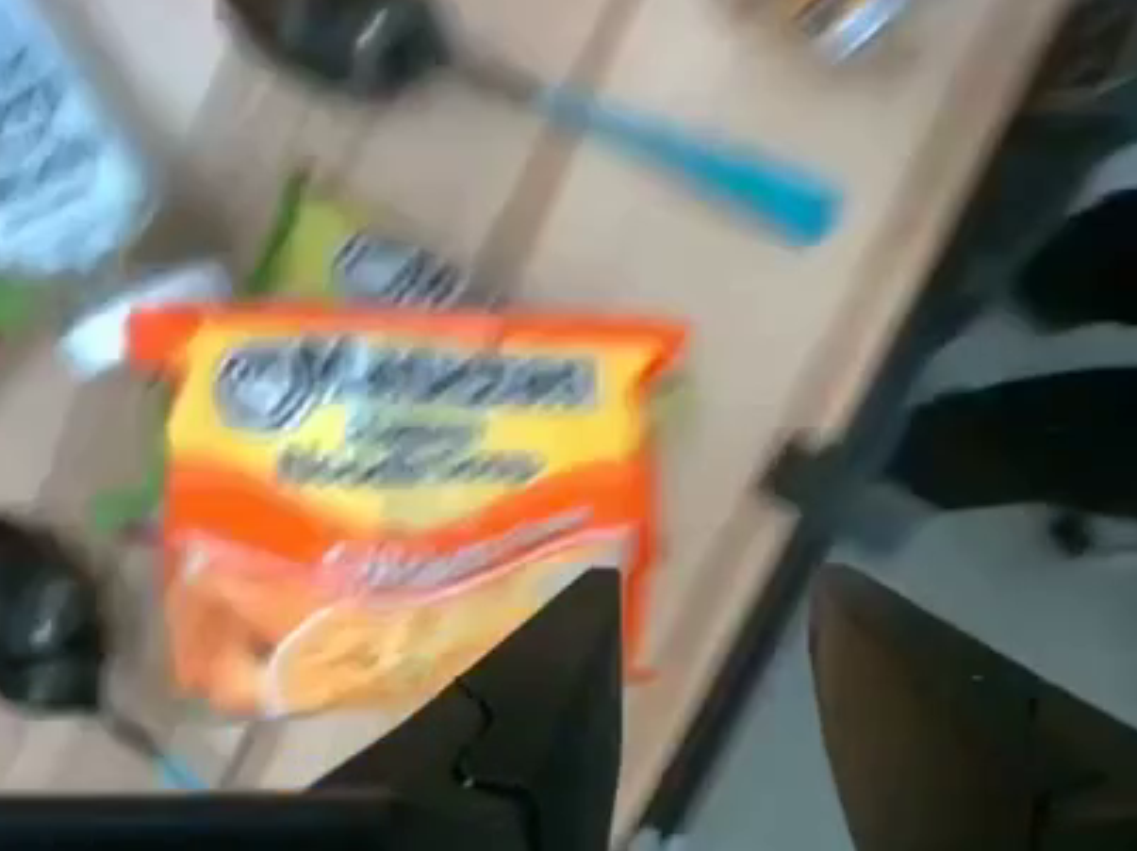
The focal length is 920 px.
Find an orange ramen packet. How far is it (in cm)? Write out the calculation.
Location: (408, 448)
Endpoints: (165, 510), (651, 510)
Size in the image = 651 - 165 = 486 px
Real size ≈ 12.8 cm
Distance from the camera = focal length * real size / size in the image = 920 * 12.8 / 486 = 24.2 cm
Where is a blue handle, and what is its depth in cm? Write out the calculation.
Location: (736, 173)
Endpoints: (566, 87), (833, 223)
Size in the image = sqrt((833 - 566)^2 + (223 - 87)^2) = 300 px
Real size ≈ 10.2 cm
Distance from the camera = focal length * real size / size in the image = 920 * 10.2 / 300 = 31.3 cm
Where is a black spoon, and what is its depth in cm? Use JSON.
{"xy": [12, 583], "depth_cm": 27.0}
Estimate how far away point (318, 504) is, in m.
0.235
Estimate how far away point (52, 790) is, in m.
0.292
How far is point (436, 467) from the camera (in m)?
0.245
